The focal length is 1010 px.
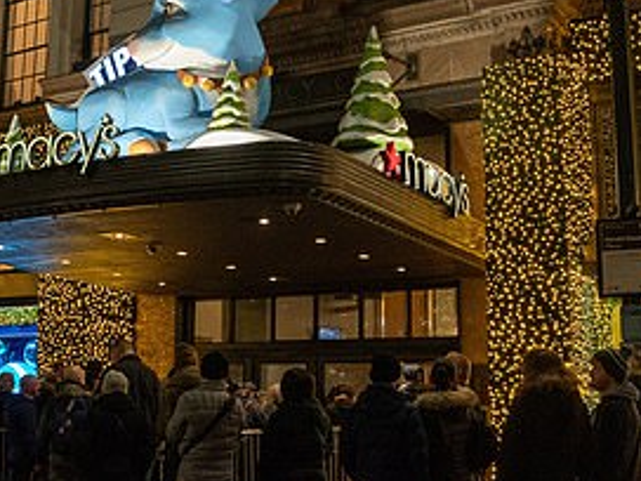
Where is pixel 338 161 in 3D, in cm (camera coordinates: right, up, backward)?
(19, 89, -1143)

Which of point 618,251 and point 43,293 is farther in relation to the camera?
point 43,293

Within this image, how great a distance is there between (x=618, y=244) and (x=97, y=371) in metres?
5.87

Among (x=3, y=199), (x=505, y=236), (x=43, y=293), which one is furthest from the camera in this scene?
(x=43, y=293)

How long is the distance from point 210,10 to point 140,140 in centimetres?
208

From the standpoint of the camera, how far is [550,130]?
15071 millimetres

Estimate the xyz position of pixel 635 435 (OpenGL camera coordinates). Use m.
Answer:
(2.11, -1.31, -7.04)

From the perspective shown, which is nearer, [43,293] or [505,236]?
[505,236]

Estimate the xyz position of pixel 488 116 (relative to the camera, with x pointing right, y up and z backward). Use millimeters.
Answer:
(2540, 1882, -15550)

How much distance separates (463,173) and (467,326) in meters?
2.52

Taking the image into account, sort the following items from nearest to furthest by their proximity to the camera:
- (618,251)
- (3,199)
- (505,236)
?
(618,251) → (3,199) → (505,236)

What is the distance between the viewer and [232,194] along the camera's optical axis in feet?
37.0

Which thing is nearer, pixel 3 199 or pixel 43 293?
pixel 3 199

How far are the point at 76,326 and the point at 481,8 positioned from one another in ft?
31.1

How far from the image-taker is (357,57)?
56.0 feet

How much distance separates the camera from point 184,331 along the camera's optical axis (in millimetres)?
19198

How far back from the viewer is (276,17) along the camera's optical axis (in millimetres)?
17617

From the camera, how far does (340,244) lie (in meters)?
14.1

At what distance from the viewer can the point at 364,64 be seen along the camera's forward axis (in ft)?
48.3

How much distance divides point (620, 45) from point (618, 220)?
1608mm

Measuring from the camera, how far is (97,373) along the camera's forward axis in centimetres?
1150

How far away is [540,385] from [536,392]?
6cm

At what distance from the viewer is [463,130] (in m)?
17.0
